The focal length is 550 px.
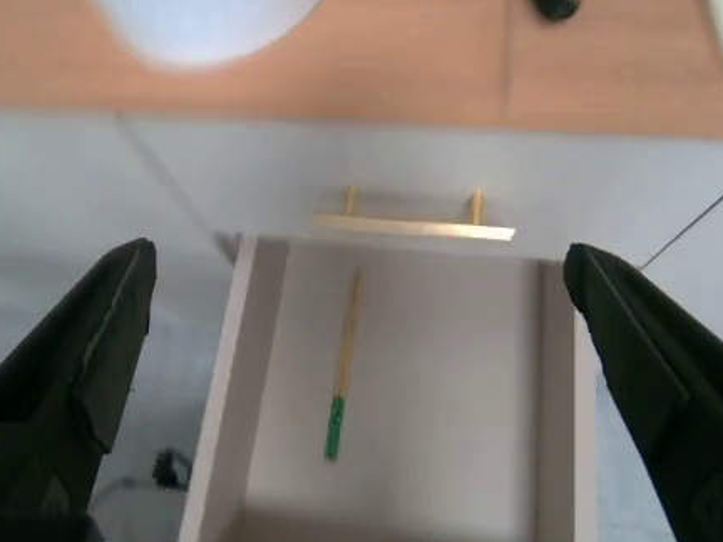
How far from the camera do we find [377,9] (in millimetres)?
308

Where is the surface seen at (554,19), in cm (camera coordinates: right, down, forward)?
(10.1, -13.3, 29.5)

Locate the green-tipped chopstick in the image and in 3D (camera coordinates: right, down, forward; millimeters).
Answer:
(343, 373), at (-22, 122, 651)

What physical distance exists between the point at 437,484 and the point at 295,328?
0.24m

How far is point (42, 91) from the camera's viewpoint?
30.6 cm

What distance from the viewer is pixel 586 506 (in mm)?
505

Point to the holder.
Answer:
(210, 10)

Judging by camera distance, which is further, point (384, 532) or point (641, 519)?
point (641, 519)

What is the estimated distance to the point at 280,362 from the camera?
66.1 cm

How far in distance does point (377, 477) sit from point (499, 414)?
153 millimetres

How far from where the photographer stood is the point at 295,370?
0.66m

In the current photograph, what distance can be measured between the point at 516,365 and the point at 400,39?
0.43 m

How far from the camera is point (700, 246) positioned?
0.39 meters

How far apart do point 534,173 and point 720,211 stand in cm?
12.2

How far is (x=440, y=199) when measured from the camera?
36.1 cm

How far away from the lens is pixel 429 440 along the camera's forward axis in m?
0.62

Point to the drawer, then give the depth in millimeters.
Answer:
(553, 424), 581 millimeters

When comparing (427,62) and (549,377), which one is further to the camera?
(549,377)

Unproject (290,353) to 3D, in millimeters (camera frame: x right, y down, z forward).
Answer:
(-88, 101, 663)

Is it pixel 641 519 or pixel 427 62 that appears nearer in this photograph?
pixel 427 62
